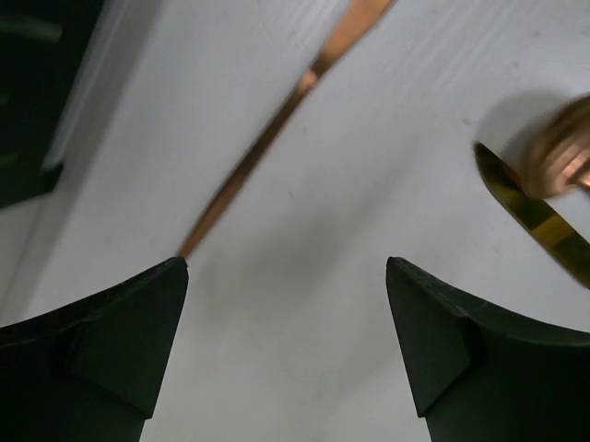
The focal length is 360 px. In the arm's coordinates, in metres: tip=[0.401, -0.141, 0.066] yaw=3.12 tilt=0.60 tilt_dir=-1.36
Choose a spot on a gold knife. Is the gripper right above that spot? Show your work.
Gold knife: at (568, 248)
Going straight down, the gripper lands at: (300, 228)
Error right in the picture ≈ 0.137 m
Error up in the picture ≈ -0.006 m
Picture right, in the arm's axes = (cos(yaw), sin(yaw)) = (cos(3.12), sin(3.12)) = (-1.000, 0.022)
Picture up, in the arm's axes = (-sin(yaw), cos(yaw)) = (-0.022, -1.000)
Move = error right × picture right + error up × picture up = 0.137 × (-1.000, 0.022) + (-0.006) × (-0.022, -1.000) = (-0.137, 0.009) m
Target = tip + move = (0.401, -0.141) + (-0.137, 0.009) = (0.264, -0.132) m
Distance to move = √((-0.137)² + 0.009²) = 0.137 m
Lined up (within 0.02 m)? 0.137 ≥ 0.02, so no
